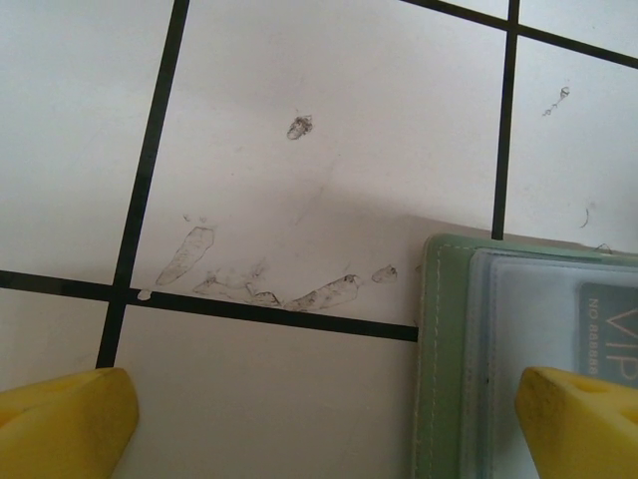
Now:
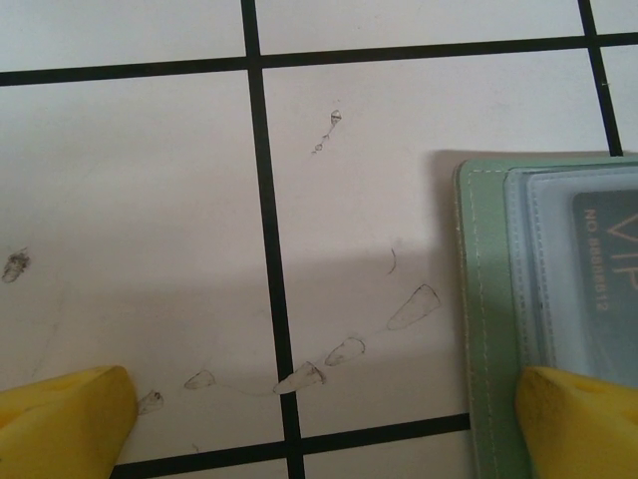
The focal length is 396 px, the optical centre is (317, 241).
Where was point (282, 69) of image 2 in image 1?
[532, 40]
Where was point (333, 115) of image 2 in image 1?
[563, 90]
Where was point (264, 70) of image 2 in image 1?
[519, 36]
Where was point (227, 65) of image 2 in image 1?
[493, 22]
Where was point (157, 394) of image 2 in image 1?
[392, 269]
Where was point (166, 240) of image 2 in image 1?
[423, 146]
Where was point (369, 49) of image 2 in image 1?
[598, 47]
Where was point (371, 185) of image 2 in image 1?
[580, 154]
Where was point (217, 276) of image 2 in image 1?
[457, 188]
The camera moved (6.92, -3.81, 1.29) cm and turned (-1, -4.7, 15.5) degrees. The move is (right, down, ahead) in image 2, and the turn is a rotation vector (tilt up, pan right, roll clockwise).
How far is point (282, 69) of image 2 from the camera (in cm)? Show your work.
Match in image 1: (532, 40)
Lens distortion: small
Without the rotation = (532, 40) rotated by (1, 4.7, -15.5) degrees = (511, -35)
Disparity in x = 511 - 282 = 229 px
Pixels from centre = 511 - 317 = 194 px
Depth = (focal length · move right - pixels from centre · move ahead) / disparity = (396 · 6.92 - 194 · 1.29) / 229 = (2740.32 - 250.26) / 229 = 2490.06 / 229 = 10.9 cm
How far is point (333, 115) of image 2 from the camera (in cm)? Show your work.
Match in image 1: (563, 90)
Lens distortion: small
Without the rotation = (563, 90) rotated by (1, 4.7, -15.5) degrees = (558, 5)
Disparity in x = 558 - 333 = 225 px
Pixels from centre = 558 - 317 = 241 px
Depth = (focal length · move right - pixels from centre · move ahead) / disparity = (396 · 6.92 - 241 · 1.29) / 225 = (2740.32 - 310.89) / 225 = 2429.43 / 225 = 10.8 cm
